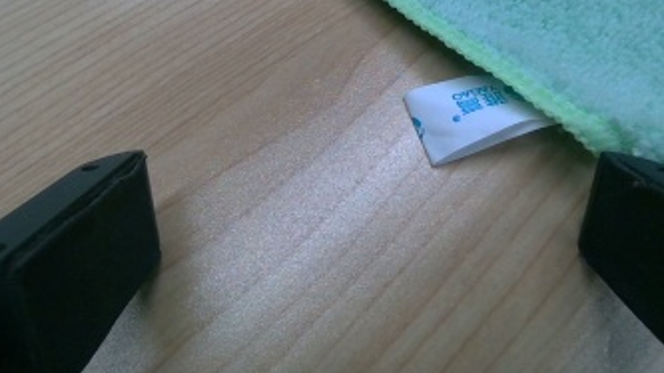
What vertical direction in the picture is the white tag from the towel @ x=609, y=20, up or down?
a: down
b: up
a
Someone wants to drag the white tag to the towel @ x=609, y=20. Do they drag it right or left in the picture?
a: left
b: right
b
